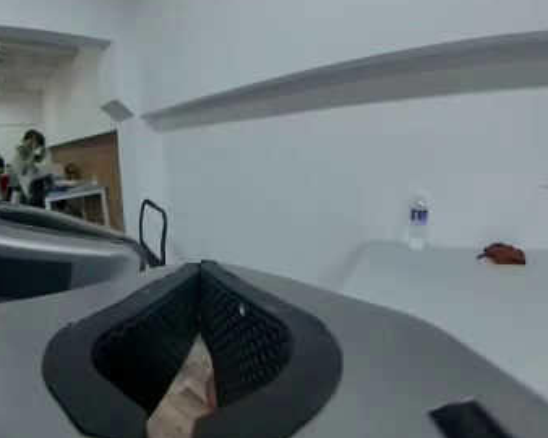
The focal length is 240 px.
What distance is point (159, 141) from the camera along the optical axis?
1525 millimetres

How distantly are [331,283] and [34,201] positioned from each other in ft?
5.82

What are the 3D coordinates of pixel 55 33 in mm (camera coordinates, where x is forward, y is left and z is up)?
(816, 1323, 1116)

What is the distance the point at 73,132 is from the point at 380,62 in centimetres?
349.7

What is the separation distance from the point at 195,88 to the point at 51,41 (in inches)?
48.36

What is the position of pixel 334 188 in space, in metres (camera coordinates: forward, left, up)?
(1.031, -0.247, 0.114)

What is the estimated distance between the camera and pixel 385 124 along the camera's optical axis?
2.806 feet

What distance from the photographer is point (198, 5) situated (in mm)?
886

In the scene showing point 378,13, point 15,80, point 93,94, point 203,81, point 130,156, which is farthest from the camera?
point 15,80

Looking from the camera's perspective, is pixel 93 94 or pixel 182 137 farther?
pixel 93 94

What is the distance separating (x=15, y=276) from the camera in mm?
65

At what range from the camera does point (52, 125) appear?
10.165 ft

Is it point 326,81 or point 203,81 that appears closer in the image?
point 326,81

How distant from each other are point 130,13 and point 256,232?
5.830ft

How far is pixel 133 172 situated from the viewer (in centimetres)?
155.5

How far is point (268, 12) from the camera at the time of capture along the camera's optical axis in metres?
0.76

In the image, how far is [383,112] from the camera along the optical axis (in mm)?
841

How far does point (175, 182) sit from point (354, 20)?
136.5 centimetres

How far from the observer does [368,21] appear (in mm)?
636

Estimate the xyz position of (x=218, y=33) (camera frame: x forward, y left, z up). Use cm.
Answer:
(89.9, 21.1, 84.6)

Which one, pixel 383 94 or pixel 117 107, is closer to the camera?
pixel 383 94

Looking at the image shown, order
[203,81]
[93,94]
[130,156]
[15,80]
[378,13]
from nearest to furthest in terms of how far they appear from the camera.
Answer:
[378,13], [203,81], [130,156], [93,94], [15,80]

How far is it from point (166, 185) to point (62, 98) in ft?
9.94
